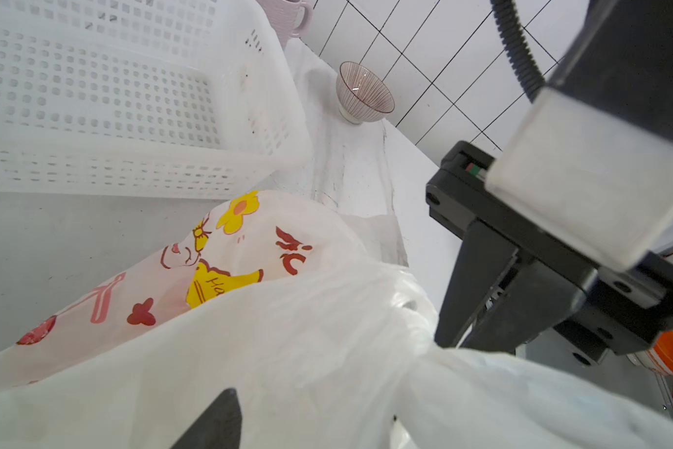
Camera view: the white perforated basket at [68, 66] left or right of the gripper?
I'd say left.

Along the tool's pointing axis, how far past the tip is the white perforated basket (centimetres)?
Approximately 30.1 cm.

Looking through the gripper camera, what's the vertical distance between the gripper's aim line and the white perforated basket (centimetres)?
6.2 cm up relative to the gripper axis.

